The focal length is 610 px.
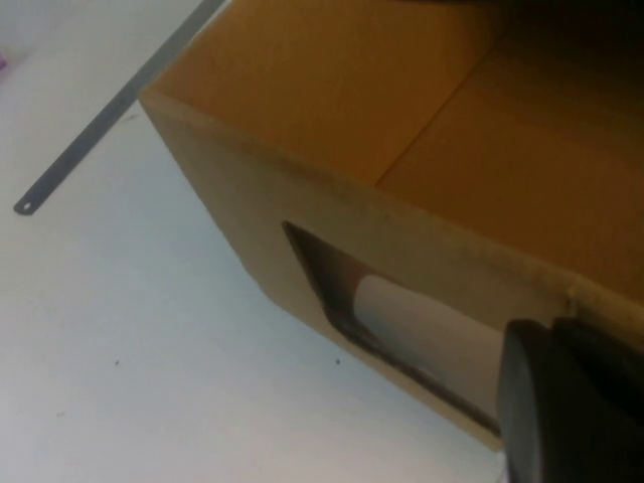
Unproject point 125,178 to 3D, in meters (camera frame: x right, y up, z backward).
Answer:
(-0.168, 0.062, -0.545)

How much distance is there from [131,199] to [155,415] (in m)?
0.20

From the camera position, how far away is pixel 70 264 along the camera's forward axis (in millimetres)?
501

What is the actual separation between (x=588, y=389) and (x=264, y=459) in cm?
32.2

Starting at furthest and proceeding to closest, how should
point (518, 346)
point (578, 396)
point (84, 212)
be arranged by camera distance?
point (84, 212) → point (518, 346) → point (578, 396)

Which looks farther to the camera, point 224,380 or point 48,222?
point 48,222

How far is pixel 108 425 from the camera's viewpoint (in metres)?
0.41

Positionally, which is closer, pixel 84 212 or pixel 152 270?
pixel 152 270

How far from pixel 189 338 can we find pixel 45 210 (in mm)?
209

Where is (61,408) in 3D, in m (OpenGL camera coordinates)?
(-0.175, -0.111, -0.426)

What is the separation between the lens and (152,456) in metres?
0.39

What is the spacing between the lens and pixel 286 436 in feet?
1.25

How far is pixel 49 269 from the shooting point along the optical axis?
1.651 feet

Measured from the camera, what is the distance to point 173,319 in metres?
0.45

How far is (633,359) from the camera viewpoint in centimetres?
9.2

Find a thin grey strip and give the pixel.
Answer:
(111,111)

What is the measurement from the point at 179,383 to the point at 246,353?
49 mm

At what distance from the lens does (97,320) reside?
18.19 inches
